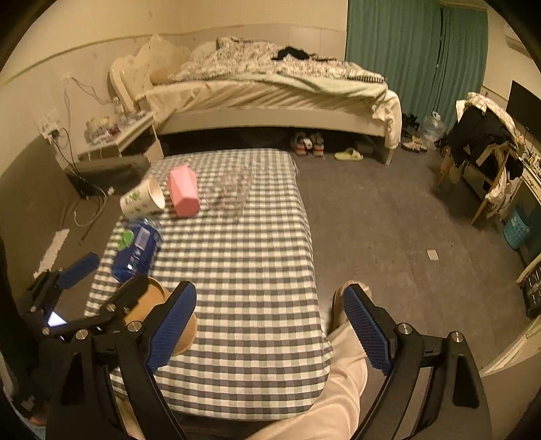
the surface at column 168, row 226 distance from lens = 15 in
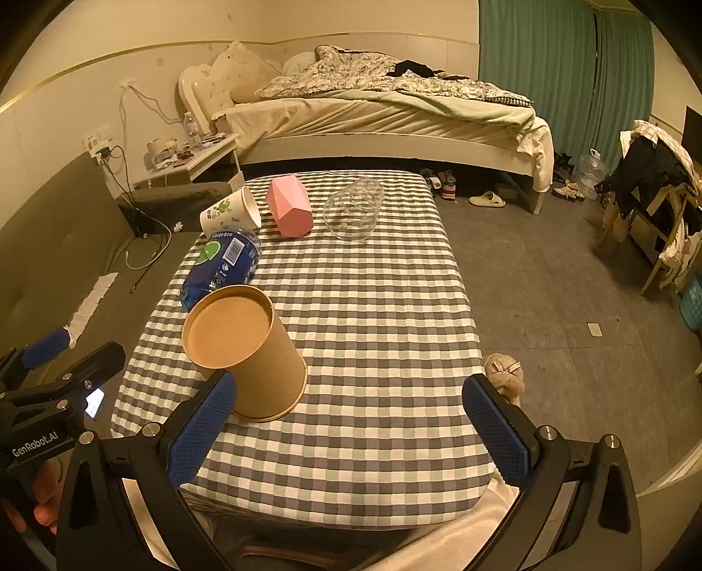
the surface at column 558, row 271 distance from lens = 41 in
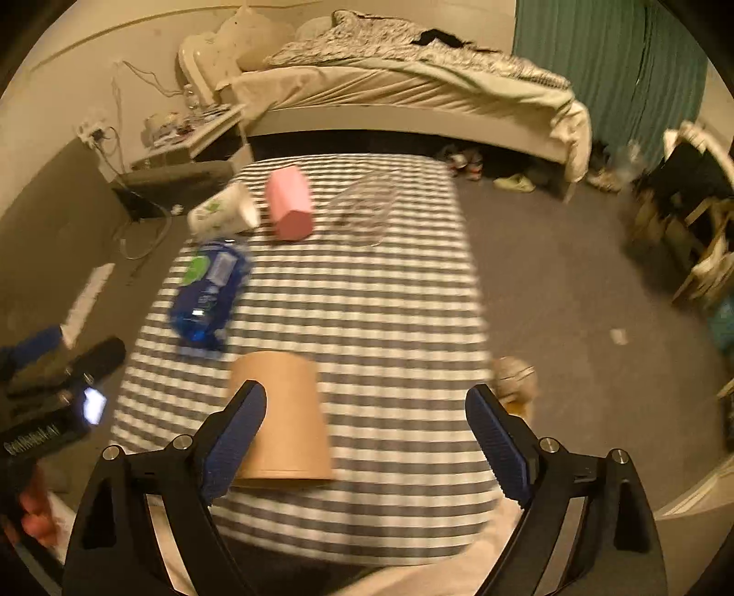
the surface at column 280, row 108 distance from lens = 44 in
